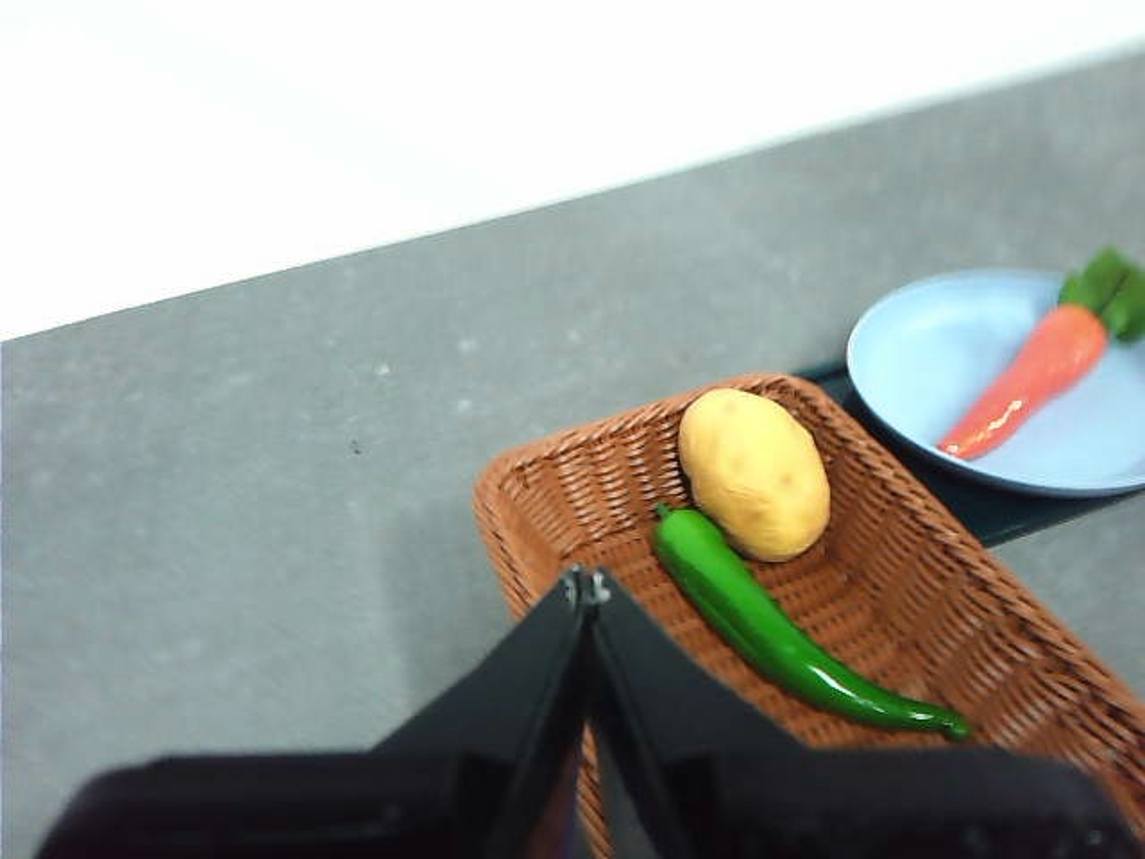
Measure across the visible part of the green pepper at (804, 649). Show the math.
Actual span ≈ 13.8 cm
Opposite edges: (655, 533), (906, 729)
Span in pixels = √((906 − 655)² + (729 − 533)²) = 318 px
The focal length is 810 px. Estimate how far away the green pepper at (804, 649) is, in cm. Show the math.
Depth = focal length × actual span ÷ span in pixels = 810 × 13.8 ÷ 318 = 35.2 cm
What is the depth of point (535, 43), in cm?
68.8
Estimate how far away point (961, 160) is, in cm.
75.0
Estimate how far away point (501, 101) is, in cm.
70.7
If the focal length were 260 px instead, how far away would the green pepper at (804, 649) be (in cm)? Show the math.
Depth = focal length × actual span ÷ span in pixels = 260 × 13.8 ÷ 318 = 11.3 cm
